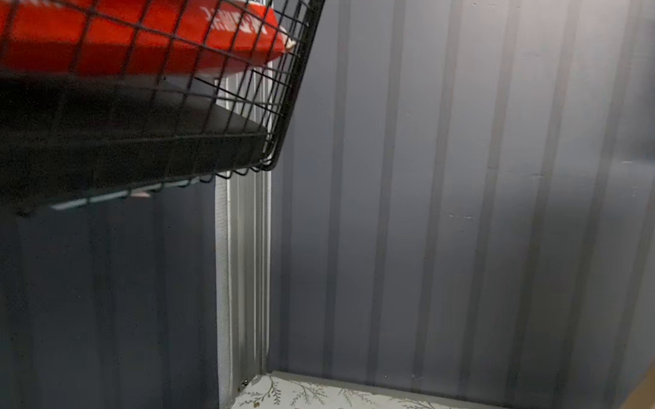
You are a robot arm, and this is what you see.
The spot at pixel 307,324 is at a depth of 50.6 cm.
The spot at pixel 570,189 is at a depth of 38.4 cm.
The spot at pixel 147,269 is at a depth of 37.7 cm.
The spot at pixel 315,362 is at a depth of 51.3 cm.
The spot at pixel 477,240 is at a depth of 42.5 cm.
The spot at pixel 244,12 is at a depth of 14.4 cm.
